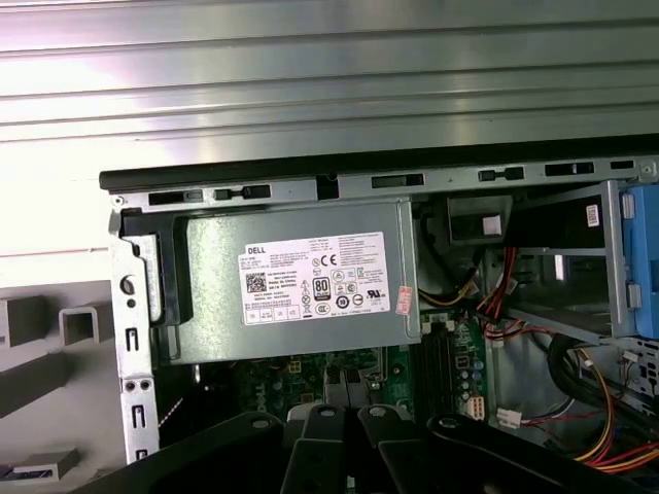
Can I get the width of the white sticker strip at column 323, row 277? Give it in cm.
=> 4.2 centimeters
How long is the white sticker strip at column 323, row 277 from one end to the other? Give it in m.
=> 0.077 meters
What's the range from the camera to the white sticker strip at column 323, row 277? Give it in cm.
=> 21.7 centimeters
